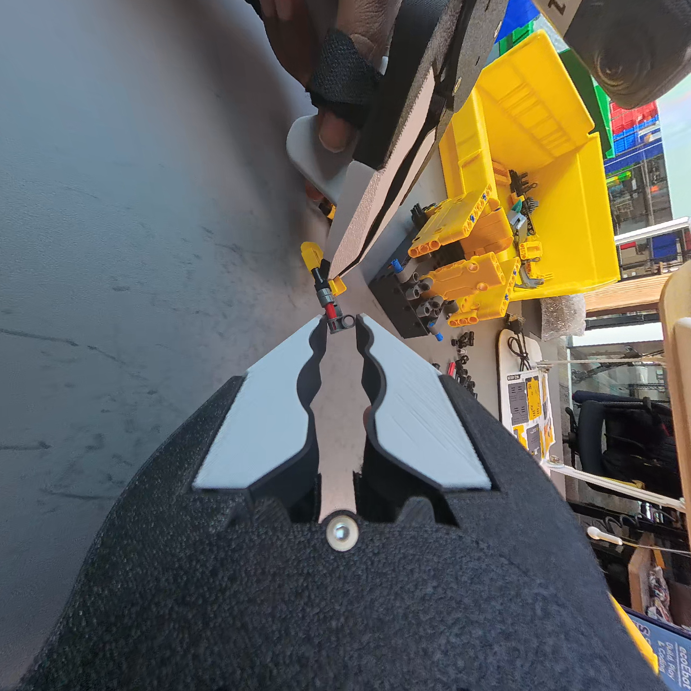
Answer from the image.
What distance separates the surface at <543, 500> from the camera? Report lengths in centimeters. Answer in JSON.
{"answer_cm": 6.1}
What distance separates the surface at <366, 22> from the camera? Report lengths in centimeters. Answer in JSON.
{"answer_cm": 11.2}
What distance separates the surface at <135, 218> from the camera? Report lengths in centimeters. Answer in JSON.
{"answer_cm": 12.6}
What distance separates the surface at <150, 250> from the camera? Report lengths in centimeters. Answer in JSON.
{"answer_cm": 12.9}
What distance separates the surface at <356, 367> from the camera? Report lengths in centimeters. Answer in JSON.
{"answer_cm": 20.4}
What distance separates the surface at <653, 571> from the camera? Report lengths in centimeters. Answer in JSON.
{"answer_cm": 131.0}
